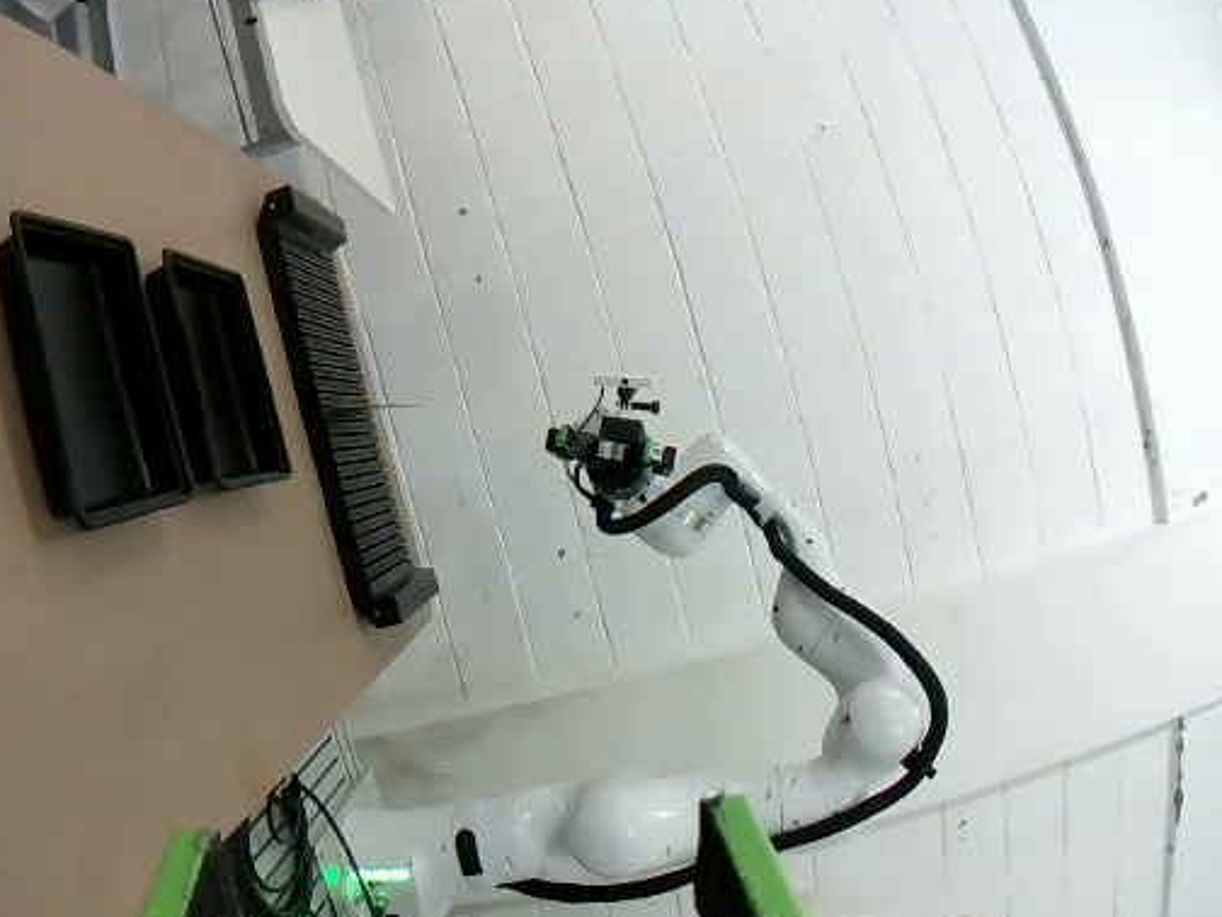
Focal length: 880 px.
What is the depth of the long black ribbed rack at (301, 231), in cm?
93.7
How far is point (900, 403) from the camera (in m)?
1.903
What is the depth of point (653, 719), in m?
2.042
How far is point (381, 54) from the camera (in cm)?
197.2
